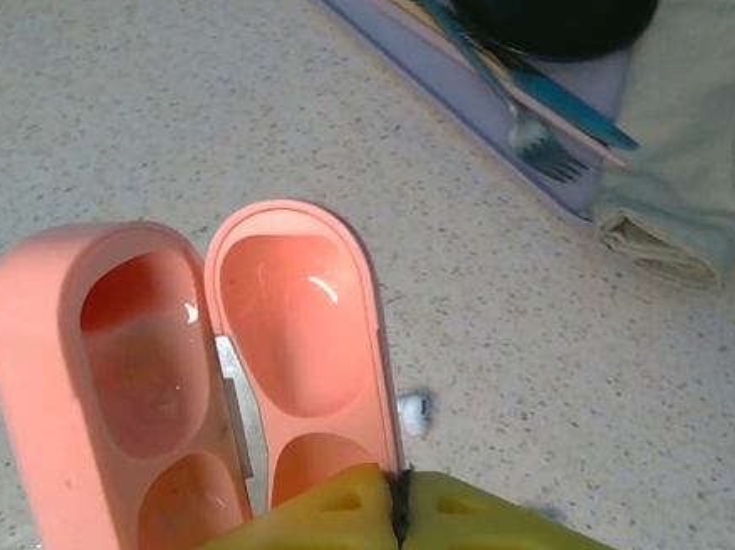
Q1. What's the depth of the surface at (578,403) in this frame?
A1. Measured from the camera, the surface at (578,403) is 36.4 centimeters away.

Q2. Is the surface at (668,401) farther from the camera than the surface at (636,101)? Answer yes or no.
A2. No.

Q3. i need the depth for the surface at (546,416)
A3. The surface at (546,416) appears at a camera distance of 36.2 centimeters.

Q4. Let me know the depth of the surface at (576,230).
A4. In camera coordinates, the surface at (576,230) has a depth of 40.3 centimeters.

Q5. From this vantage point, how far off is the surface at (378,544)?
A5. The distance between the lens and the surface at (378,544) is 6.9 centimeters.

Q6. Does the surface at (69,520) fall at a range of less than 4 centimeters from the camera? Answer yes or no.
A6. No.

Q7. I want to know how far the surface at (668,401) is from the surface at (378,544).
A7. Between the surface at (668,401) and the surface at (378,544), the distance is 34.1 centimeters.

